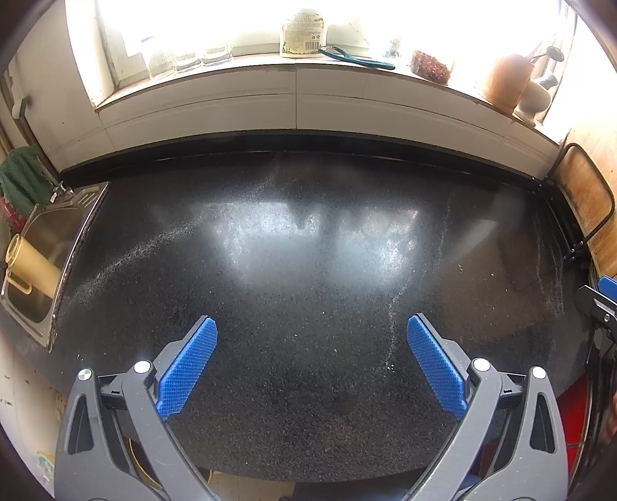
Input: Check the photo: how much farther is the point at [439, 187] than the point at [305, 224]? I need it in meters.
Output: 0.055 m.
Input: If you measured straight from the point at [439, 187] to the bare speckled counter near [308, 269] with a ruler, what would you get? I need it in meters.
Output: 0.296 m.
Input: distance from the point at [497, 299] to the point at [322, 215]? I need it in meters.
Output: 0.306 m.
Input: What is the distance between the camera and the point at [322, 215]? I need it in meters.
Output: 0.338 m.
